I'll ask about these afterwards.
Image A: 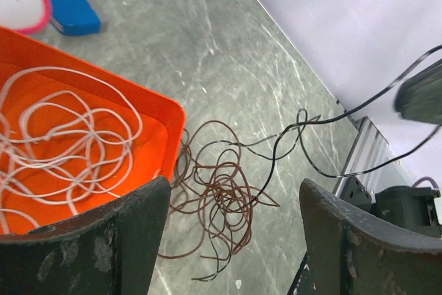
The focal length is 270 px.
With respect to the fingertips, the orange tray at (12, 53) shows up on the left side of the frame.
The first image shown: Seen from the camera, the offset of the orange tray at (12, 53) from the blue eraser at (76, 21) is 2.8 cm to the left, 5.3 cm down and 4.9 cm back.
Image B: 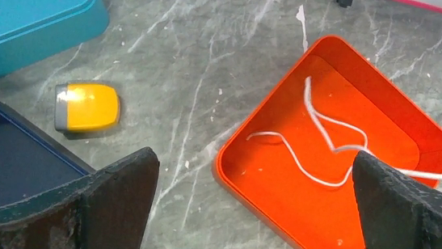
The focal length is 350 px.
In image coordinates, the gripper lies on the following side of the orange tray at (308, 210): left.
